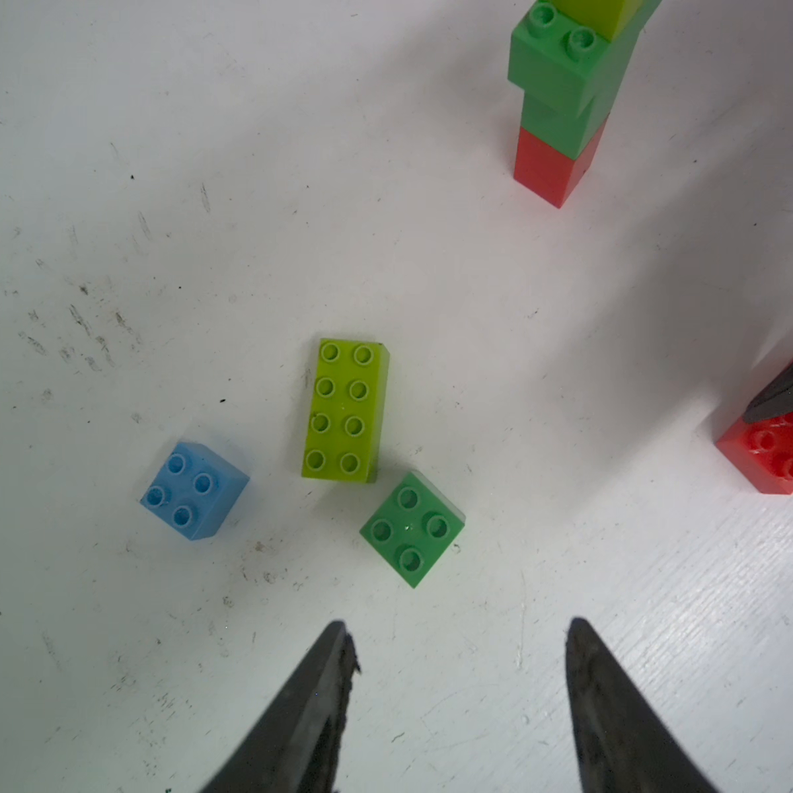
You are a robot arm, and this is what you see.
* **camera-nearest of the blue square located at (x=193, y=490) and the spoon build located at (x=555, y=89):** The spoon build.
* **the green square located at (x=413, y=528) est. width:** 3.1 centimeters.
